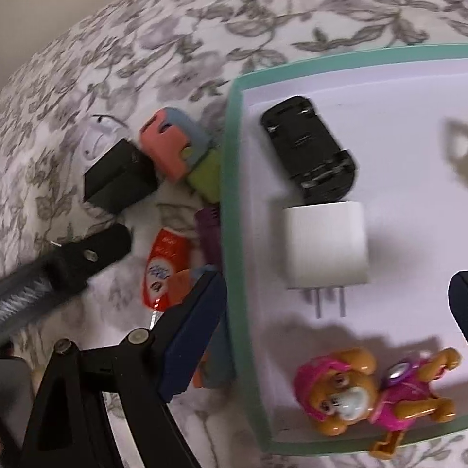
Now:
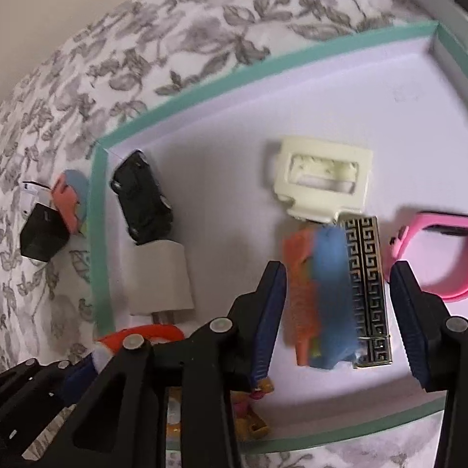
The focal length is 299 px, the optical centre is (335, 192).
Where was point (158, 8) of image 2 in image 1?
out of view
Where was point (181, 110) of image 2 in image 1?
[351, 67]
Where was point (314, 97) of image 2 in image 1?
out of view
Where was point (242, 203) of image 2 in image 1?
[425, 174]
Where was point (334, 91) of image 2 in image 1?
out of view
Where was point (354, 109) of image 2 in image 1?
out of view
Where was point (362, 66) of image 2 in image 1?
out of view
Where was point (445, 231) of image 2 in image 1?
out of view
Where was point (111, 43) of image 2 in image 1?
out of view
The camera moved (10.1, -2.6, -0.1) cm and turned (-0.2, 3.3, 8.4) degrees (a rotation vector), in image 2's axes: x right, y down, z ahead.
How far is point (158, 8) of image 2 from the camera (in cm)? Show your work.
In image 1: out of view, so can't triangulate
Estimated depth ≈ 28.9 cm
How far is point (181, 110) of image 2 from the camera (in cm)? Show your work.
In image 1: (351, 67)
Lens distortion: too large to triangulate
Estimated depth ≈ 19.4 cm
